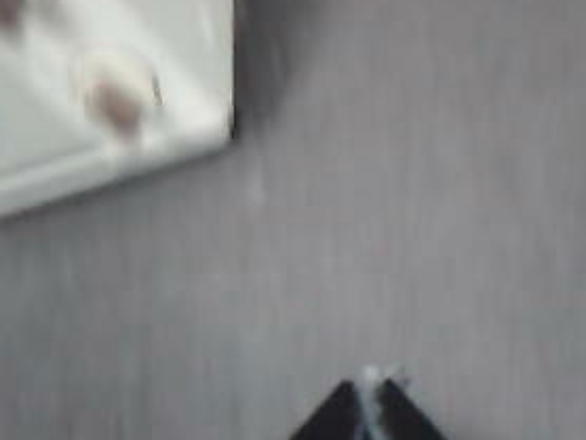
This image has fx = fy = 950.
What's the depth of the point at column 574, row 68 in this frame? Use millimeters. ~418mm.
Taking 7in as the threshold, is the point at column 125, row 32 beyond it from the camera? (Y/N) Y.
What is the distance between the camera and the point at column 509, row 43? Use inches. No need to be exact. ~17in.
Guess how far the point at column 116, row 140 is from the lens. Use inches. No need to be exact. ~18in.
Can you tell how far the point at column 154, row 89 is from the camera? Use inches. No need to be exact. ~17in.
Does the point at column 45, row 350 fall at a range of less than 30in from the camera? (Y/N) Y.
